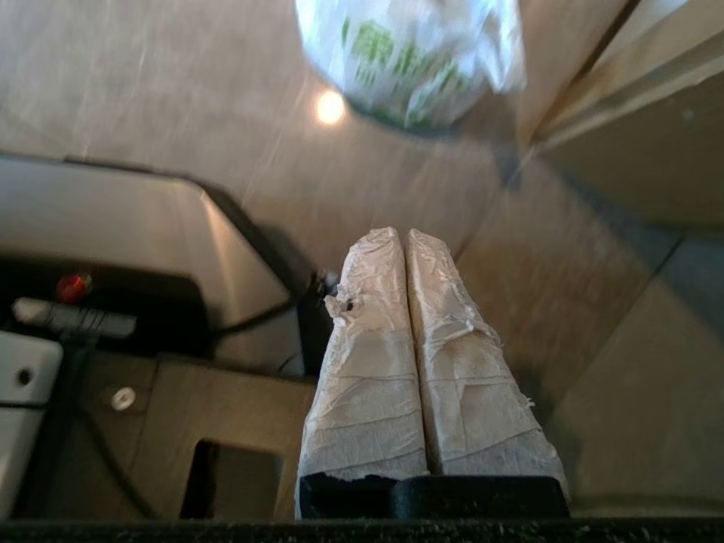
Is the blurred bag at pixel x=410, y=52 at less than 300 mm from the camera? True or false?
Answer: False
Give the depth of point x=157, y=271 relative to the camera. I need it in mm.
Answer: 485 mm
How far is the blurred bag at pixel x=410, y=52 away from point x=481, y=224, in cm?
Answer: 27.7 cm
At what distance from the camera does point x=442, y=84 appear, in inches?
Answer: 21.9 in
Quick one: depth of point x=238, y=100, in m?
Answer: 0.715 m
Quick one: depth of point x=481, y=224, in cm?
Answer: 71.0 cm
